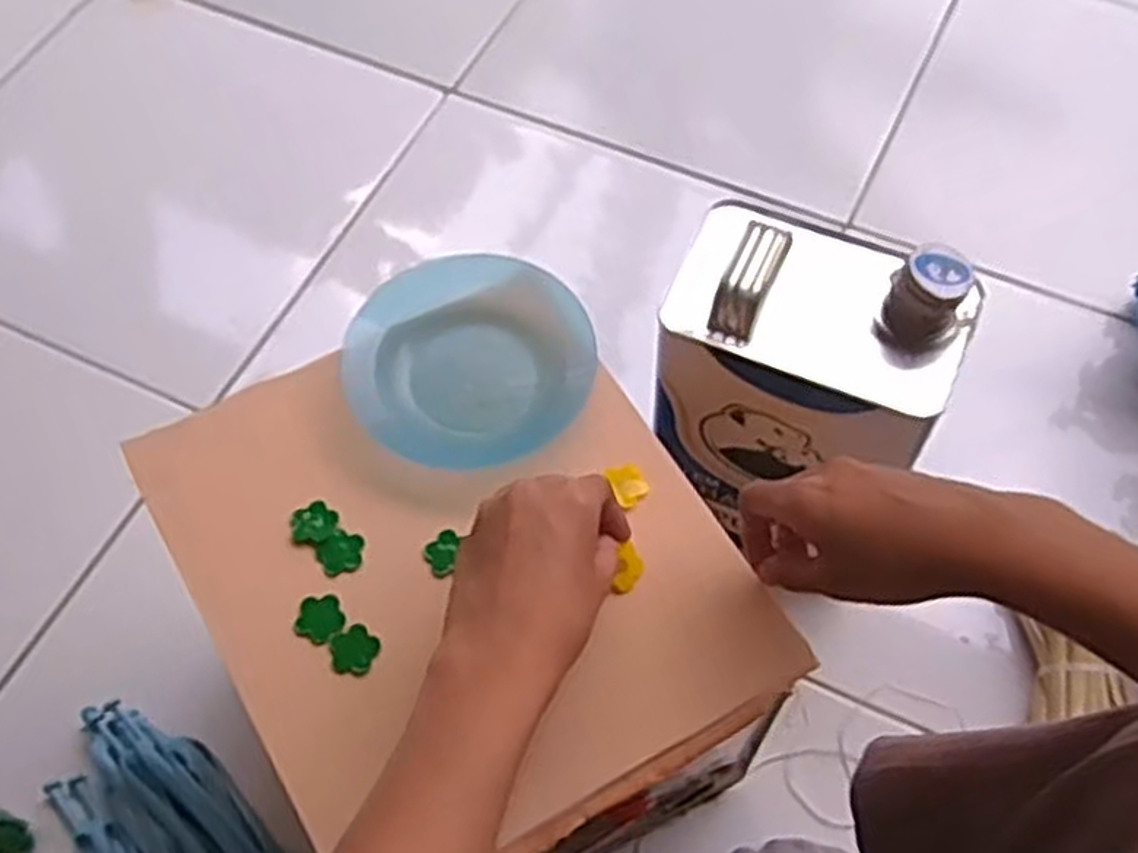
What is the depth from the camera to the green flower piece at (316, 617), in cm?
51.1
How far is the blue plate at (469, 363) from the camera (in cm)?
56.6
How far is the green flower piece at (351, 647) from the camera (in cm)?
50.5
